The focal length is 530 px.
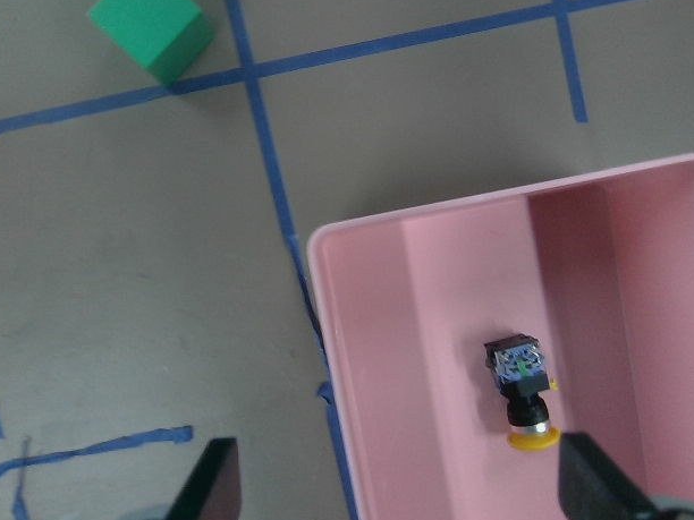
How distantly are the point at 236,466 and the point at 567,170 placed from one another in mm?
335

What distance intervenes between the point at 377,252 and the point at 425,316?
2.36 inches

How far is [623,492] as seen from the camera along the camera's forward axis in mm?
112

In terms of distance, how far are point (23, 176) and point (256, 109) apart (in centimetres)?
16.7

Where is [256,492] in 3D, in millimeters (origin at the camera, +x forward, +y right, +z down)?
(392, -67, 173)

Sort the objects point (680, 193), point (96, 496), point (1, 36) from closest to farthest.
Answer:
point (680, 193), point (1, 36), point (96, 496)

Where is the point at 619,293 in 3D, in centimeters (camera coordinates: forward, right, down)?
(39.8, 20.8, 2.6)

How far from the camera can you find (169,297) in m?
0.378

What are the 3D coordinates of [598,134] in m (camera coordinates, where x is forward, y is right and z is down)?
(0.388, 0.187, -0.094)

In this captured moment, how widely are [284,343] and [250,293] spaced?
0.044m

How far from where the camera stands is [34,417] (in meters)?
0.379

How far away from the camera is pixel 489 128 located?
0.383m

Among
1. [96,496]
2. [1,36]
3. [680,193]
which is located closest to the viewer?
[680,193]

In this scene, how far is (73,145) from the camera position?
0.366 m

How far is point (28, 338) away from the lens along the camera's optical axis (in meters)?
0.374

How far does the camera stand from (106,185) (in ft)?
1.210

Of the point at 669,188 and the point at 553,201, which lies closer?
the point at 669,188

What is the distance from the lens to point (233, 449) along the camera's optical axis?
142 mm

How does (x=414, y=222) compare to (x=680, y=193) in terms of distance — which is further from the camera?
(x=414, y=222)

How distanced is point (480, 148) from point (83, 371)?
1.074ft

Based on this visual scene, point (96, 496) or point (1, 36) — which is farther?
point (96, 496)

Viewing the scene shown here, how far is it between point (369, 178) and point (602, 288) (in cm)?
19.6

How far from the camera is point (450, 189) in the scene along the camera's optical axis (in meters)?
0.384
